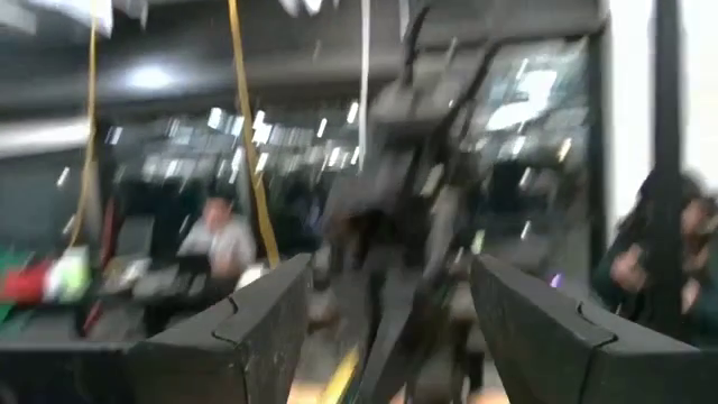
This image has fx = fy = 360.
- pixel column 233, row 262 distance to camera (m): 2.646
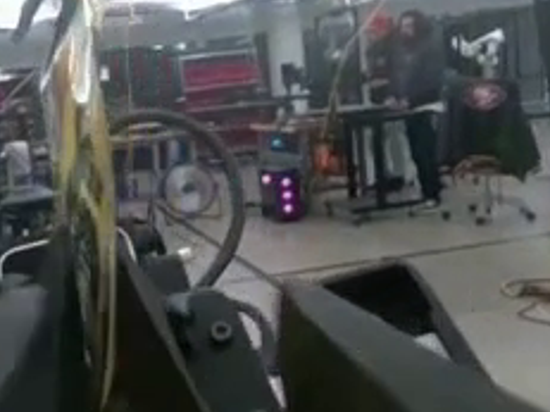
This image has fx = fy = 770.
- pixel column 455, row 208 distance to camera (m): 5.939
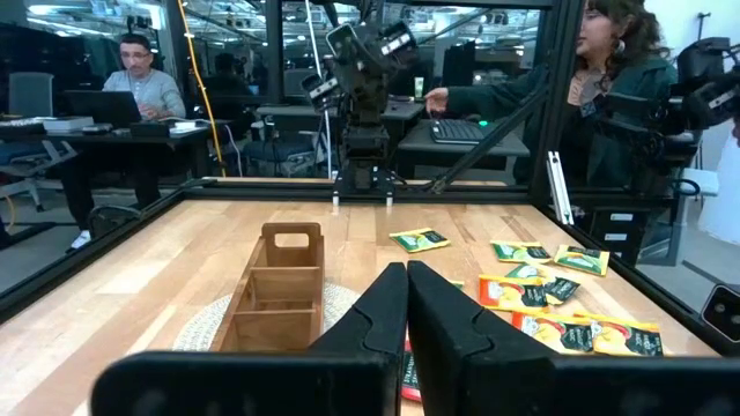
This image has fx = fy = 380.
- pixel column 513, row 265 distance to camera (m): 0.525
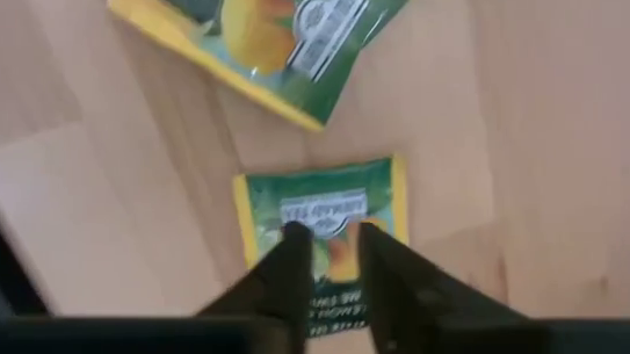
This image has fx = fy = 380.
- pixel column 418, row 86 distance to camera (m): 0.140
